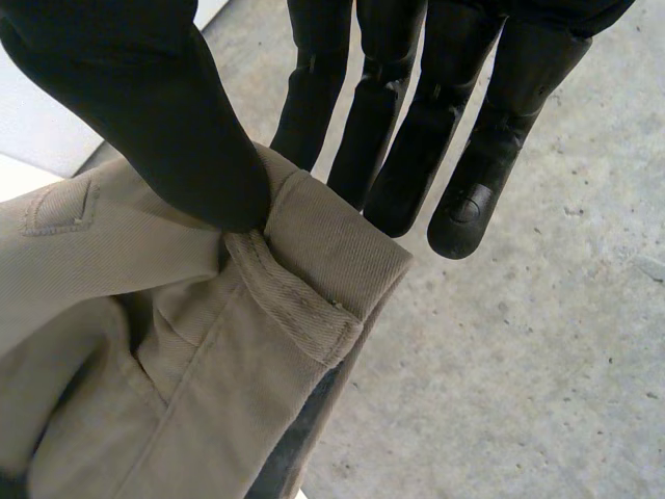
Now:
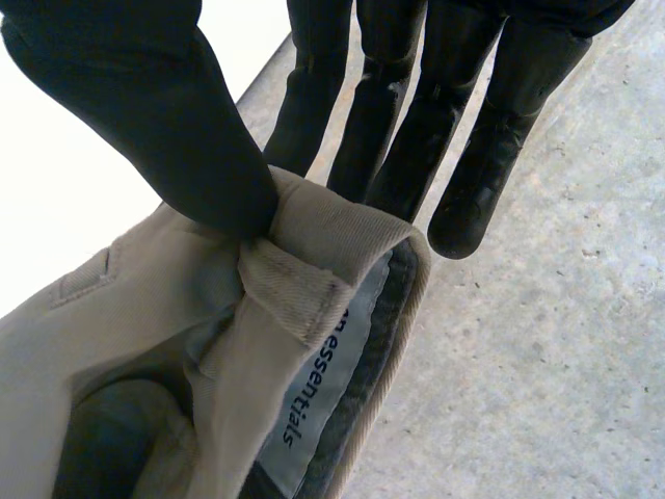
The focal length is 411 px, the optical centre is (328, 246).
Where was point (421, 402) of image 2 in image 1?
[372, 355]
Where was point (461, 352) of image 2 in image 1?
[422, 306]
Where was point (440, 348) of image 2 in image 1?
[399, 300]
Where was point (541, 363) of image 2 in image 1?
[505, 324]
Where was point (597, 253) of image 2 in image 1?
[581, 212]
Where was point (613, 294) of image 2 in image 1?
[591, 258]
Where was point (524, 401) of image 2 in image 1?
[480, 363]
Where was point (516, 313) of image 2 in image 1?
[485, 269]
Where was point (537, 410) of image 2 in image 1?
[493, 372]
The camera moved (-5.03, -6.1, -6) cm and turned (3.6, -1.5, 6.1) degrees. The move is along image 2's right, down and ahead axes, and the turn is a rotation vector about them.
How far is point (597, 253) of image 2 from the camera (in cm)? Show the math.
Match in image 1: (581, 212)
Lens distortion: small
Corrected for the turn = (581, 212) rotated by (-3.6, 1.5, -6.1) degrees = (591, 210)
Shift in y = 210 - 253 = -43 px
Pixels from centre = 210 - 246 = -36 px
Depth = (focal length * move down - pixels from centre * move ahead) / shift = (411 * (-6.1) - (-36) * (-6)) / (-43) = (-2507.1 - 216) / (-43) = -2723.1 / (-43) = 63.3 cm
